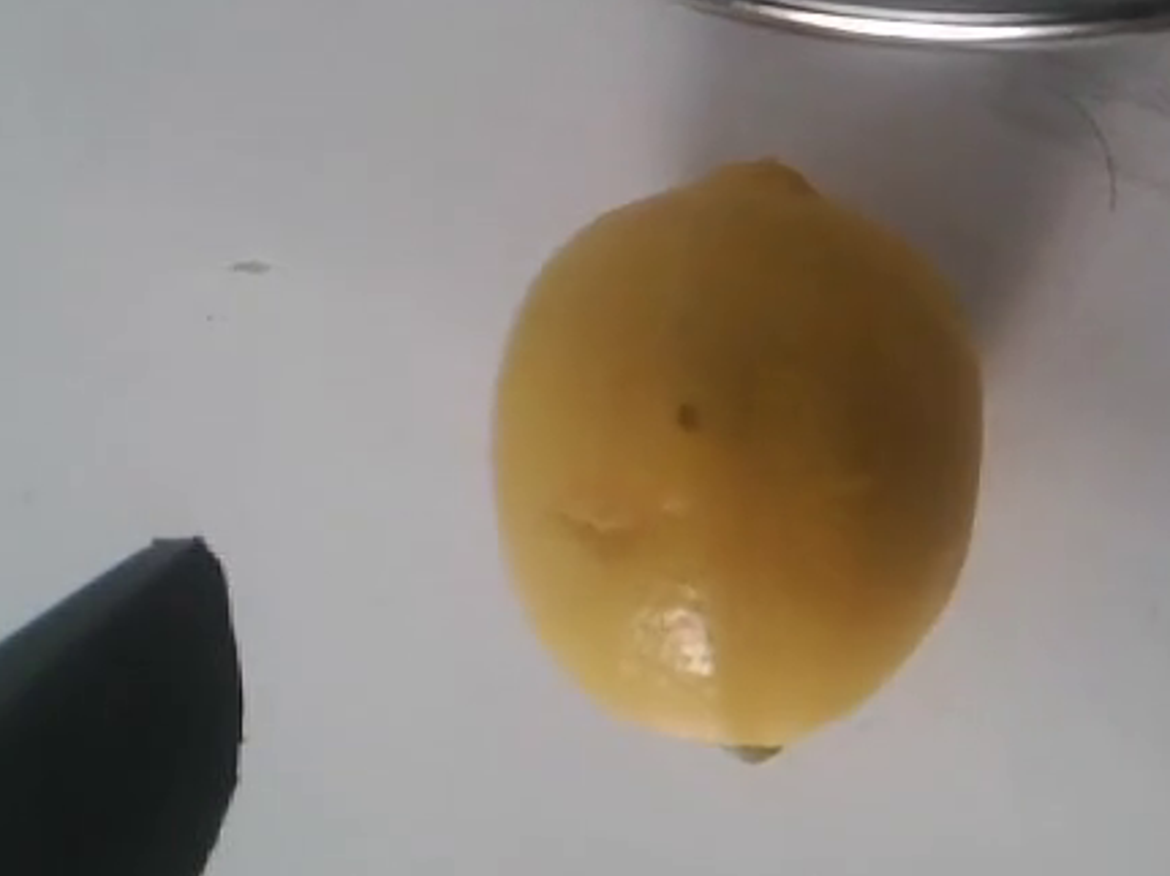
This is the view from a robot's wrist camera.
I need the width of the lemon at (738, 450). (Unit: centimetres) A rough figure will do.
The lemon at (738, 450) measures 6 cm across.
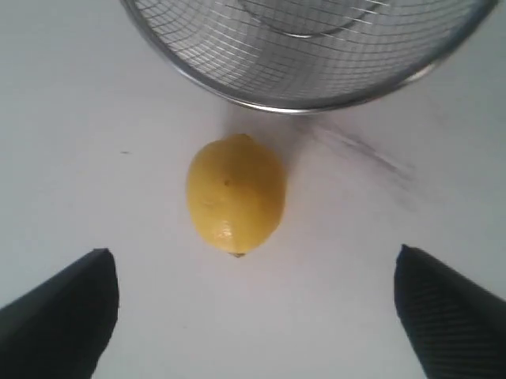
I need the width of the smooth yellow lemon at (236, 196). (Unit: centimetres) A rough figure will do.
The smooth yellow lemon at (236, 196) measures 6 cm across.
